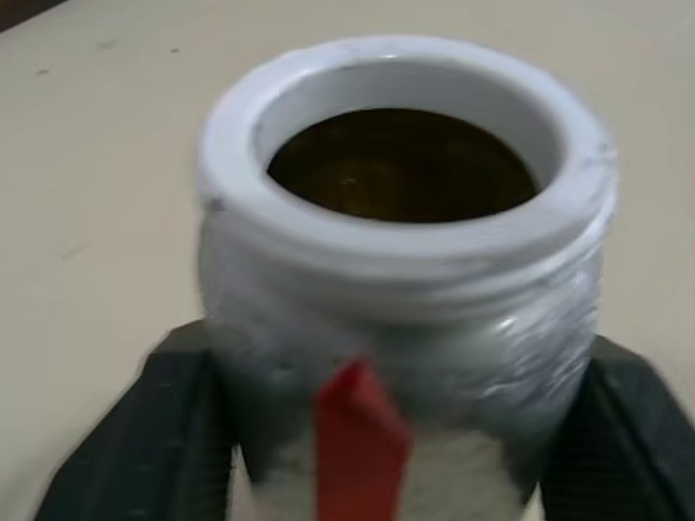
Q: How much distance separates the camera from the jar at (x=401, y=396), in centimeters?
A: 6.2
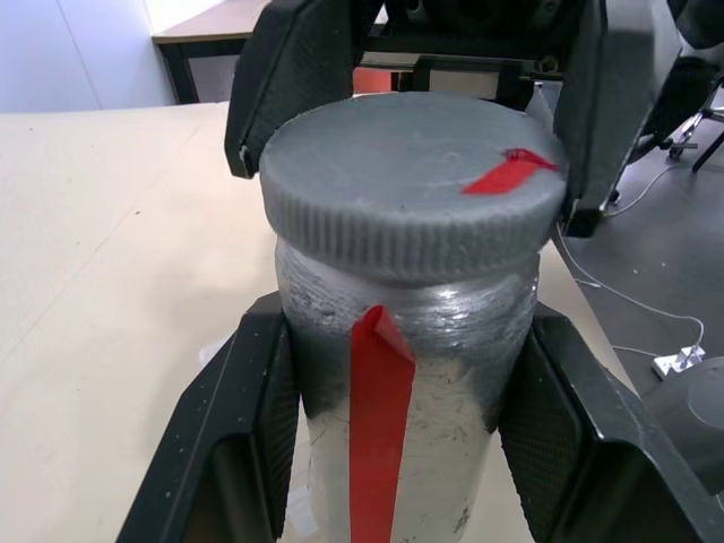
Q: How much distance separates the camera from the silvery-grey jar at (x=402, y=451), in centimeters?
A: 7.4
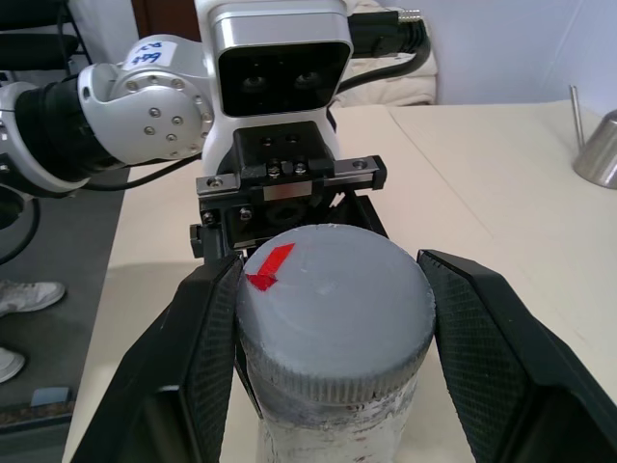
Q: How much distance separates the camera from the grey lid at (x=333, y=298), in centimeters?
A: 9.0
